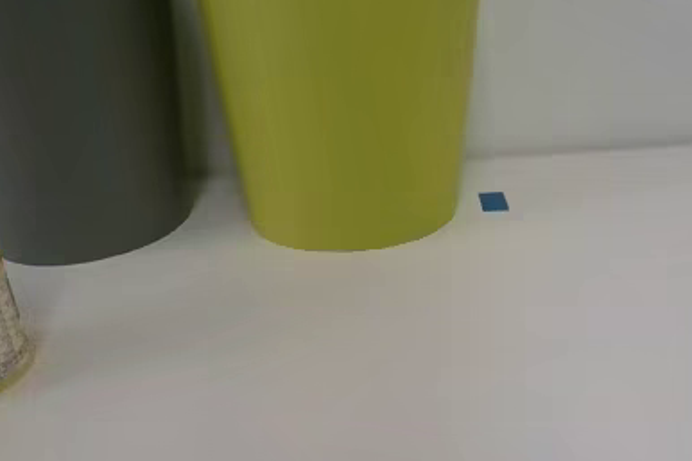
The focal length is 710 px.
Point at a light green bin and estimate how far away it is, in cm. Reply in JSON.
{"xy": [343, 29], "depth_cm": 39.2}
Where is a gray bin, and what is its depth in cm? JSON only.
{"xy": [56, 49], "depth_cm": 42.3}
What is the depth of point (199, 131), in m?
0.611
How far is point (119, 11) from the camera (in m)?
0.434
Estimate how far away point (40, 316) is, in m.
0.436
